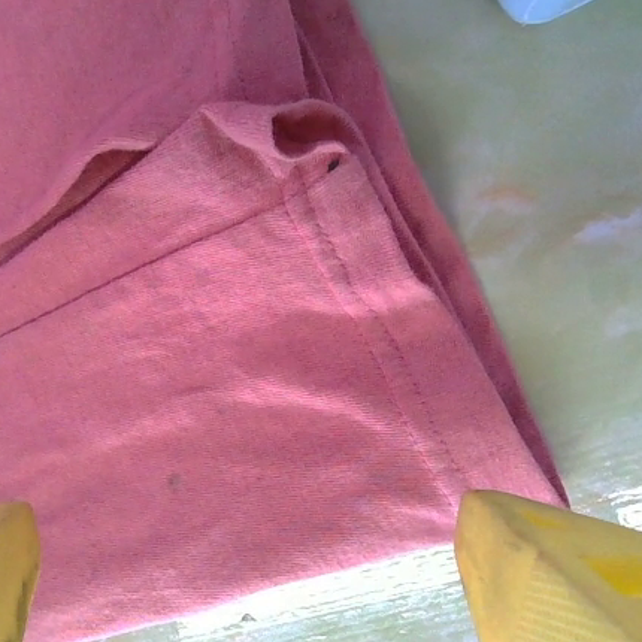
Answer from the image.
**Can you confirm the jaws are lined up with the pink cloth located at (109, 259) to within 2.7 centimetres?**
nope

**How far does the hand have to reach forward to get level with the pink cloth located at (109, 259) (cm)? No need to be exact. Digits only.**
9

